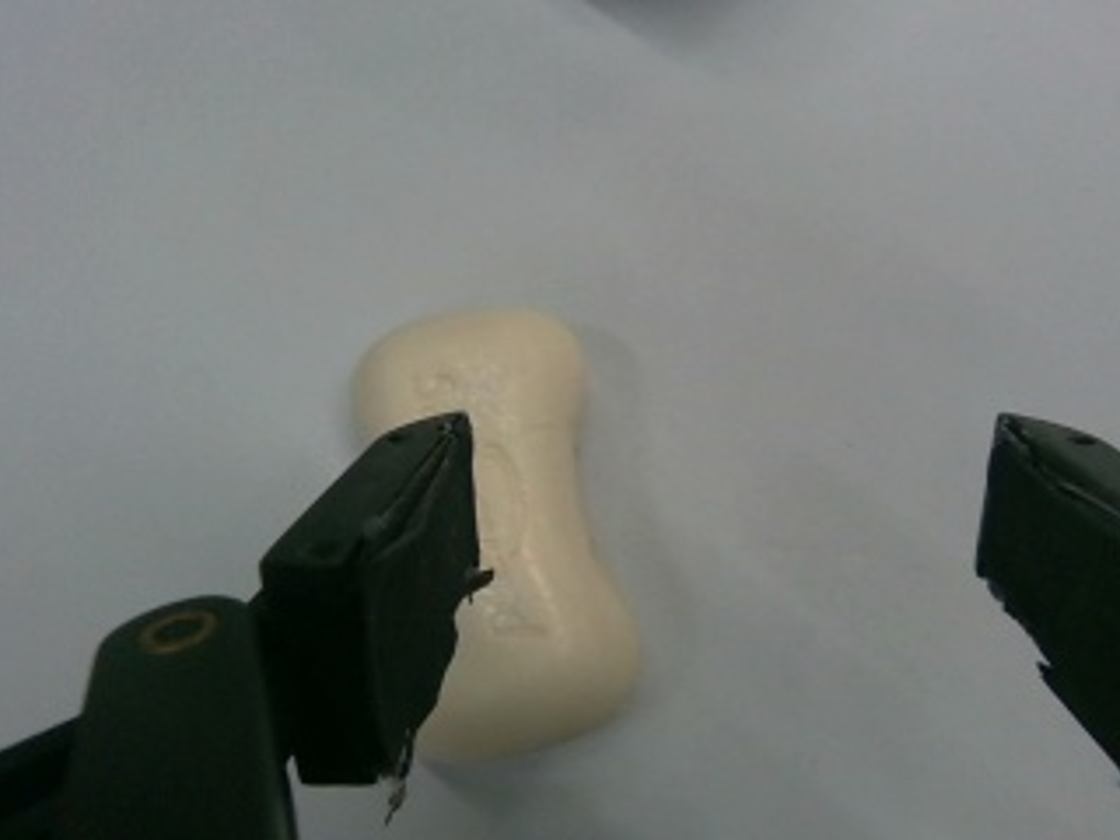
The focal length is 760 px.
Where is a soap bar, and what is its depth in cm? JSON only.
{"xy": [544, 673], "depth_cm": 13.7}
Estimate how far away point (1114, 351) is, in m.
0.197
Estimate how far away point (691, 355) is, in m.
0.193
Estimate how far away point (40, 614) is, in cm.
17.0
